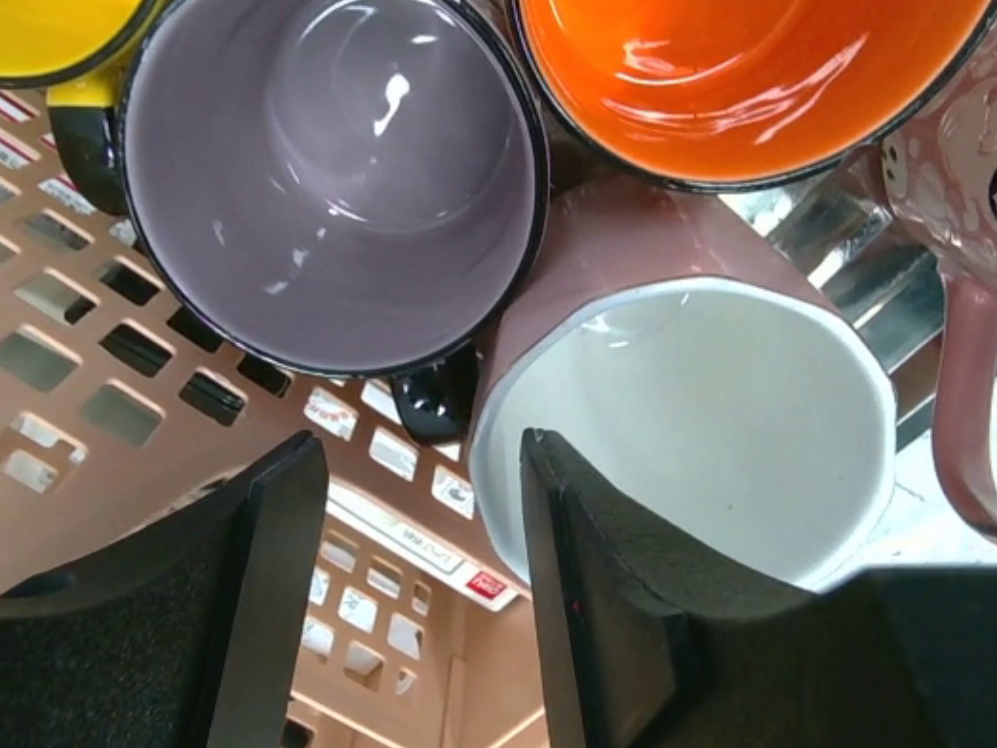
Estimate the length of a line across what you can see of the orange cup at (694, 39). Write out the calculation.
True span: about 8.0 cm
Edge pixels: (518, 39), (978, 39)
Apparent span = 978 - 518 = 460 px
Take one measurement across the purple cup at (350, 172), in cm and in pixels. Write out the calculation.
True span: about 8.6 cm
Edge pixels: (154, 24), (510, 292)
Apparent span = sqrt((510 - 154)^2 + (292 - 24)^2) = 446 px
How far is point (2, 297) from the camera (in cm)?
15.8
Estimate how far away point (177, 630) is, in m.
0.07
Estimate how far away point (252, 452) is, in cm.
17.2
